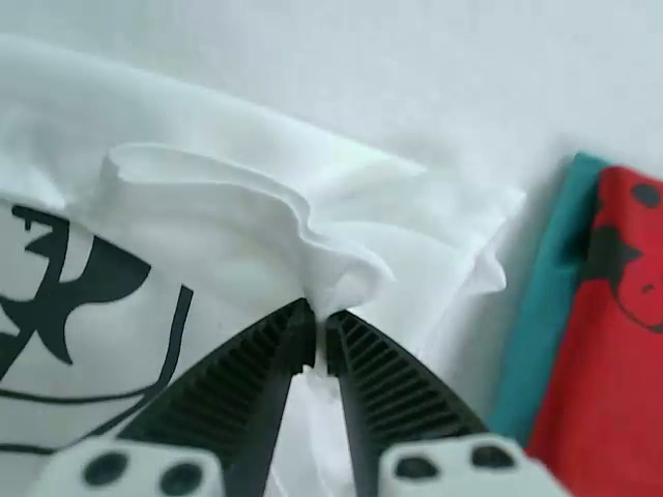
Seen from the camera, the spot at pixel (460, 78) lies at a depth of 7.2 inches.
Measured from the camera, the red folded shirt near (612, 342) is 5.9 inches away.
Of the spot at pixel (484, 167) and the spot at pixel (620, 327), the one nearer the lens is the spot at pixel (620, 327).
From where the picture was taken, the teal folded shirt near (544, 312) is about 6.6 inches away.
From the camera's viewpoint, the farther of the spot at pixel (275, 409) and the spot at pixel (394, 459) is the spot at pixel (275, 409).
